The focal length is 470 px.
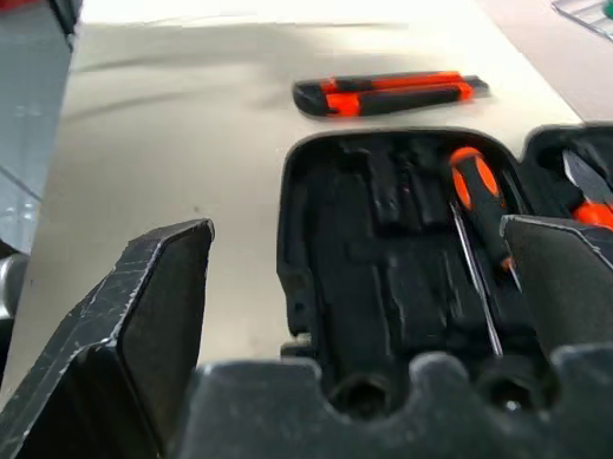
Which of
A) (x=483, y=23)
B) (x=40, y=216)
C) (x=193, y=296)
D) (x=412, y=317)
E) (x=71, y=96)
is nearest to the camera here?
(x=193, y=296)

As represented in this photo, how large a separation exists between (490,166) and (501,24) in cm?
24.0

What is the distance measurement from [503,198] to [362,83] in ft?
0.447

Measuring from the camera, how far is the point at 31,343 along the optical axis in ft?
0.717

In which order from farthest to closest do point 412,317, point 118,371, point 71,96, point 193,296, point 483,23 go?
point 483,23 → point 71,96 → point 412,317 → point 193,296 → point 118,371

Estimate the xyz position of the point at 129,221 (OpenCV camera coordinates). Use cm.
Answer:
(-10.0, -0.5, 26.8)

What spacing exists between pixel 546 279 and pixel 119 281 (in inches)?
2.90

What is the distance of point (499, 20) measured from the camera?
438 mm

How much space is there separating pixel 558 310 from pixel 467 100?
0.305 m

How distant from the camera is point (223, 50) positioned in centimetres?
38.5

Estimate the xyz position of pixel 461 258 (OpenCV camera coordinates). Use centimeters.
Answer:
(7.9, 1.5, 23.4)

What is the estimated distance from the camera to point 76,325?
0.063 m

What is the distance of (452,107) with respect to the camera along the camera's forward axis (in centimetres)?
34.6

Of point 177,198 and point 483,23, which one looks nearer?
point 177,198

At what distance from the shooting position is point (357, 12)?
435 millimetres

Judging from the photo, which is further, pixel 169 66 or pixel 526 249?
pixel 169 66

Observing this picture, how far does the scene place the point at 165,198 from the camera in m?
0.279

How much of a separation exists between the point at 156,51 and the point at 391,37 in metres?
0.202

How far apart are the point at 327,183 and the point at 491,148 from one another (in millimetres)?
102

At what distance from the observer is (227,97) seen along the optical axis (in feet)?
1.132

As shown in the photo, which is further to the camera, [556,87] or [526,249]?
[556,87]

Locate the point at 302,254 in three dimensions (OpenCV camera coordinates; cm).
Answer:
(-0.1, 1.2, 23.0)

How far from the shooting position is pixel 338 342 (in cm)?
21.1
